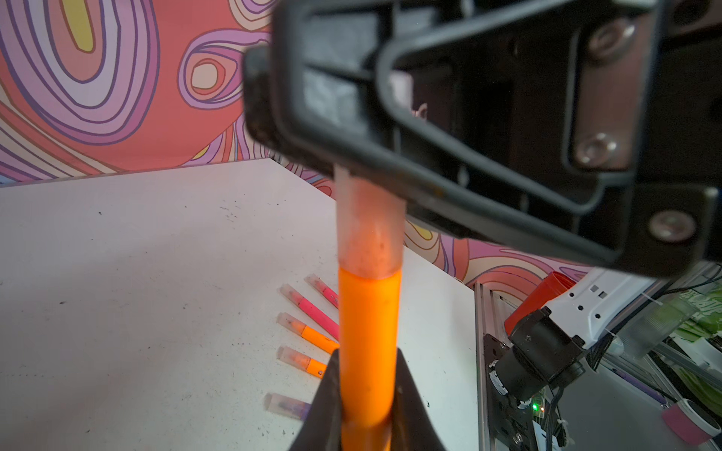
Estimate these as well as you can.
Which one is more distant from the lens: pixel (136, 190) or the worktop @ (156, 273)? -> Pixel (136, 190), I'd say.
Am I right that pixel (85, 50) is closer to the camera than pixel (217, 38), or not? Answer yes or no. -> yes
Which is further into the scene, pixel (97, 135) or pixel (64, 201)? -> Pixel (97, 135) is more distant.
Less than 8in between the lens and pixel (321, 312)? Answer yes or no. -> no
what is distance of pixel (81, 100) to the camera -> The depth is 15.7in.
